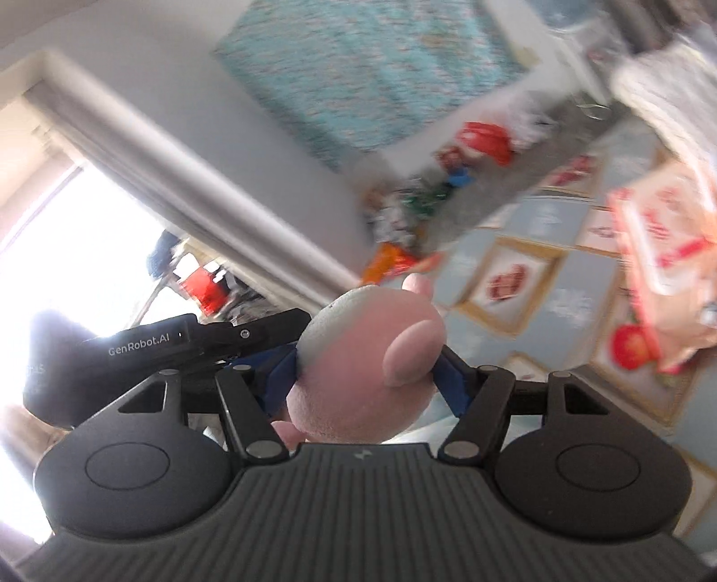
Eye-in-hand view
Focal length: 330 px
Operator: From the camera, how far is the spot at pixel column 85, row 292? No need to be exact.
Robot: roughly 2.0 m
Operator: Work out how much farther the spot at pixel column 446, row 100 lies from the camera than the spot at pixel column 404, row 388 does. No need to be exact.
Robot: roughly 1.4 m
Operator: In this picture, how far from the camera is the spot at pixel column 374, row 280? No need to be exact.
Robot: roughly 1.7 m
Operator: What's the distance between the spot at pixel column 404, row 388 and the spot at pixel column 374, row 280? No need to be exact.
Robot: roughly 1.5 m
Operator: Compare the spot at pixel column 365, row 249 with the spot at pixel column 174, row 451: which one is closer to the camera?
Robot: the spot at pixel column 174, row 451
